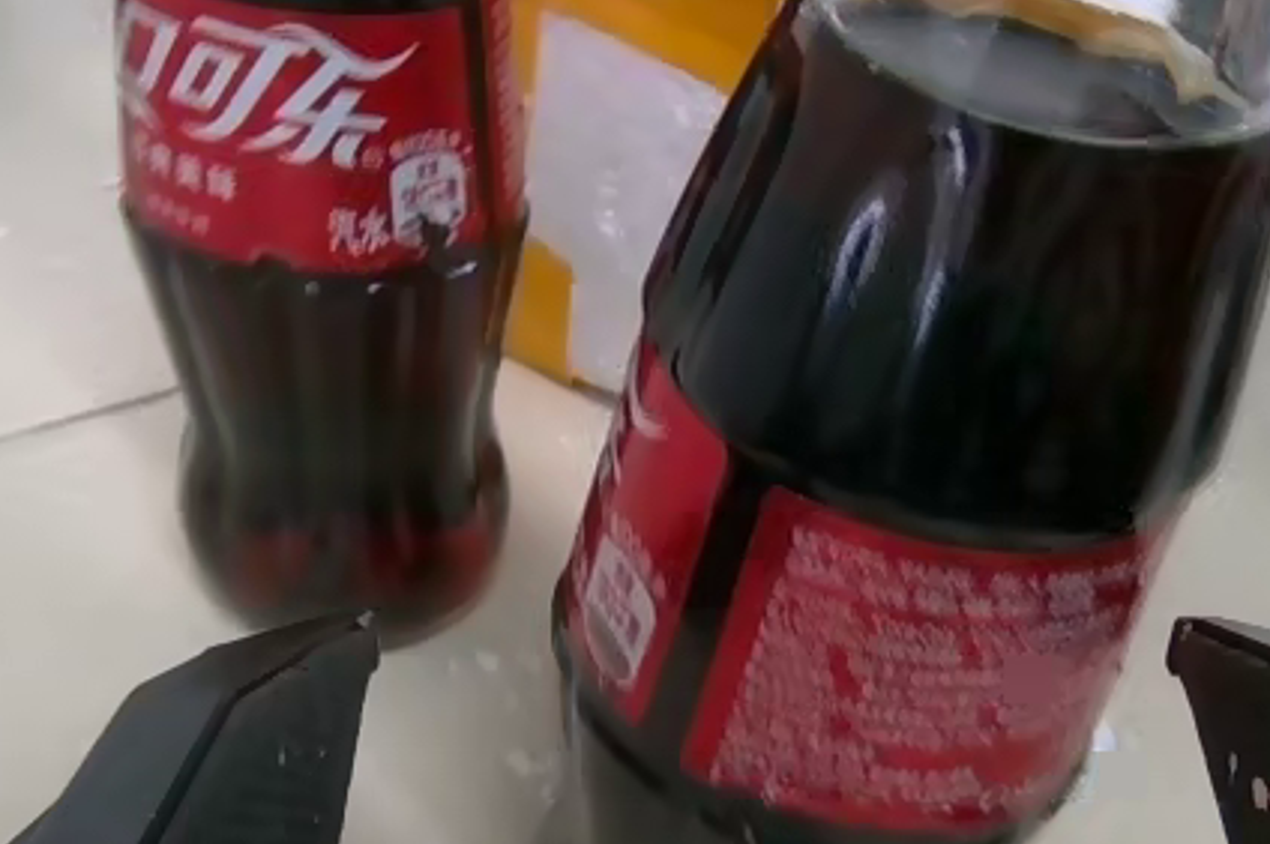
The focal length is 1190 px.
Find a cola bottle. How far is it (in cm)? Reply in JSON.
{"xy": [324, 213], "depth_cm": 15.2}
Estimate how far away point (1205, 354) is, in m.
0.09
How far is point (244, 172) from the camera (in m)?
0.15
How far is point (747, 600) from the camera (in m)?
0.10
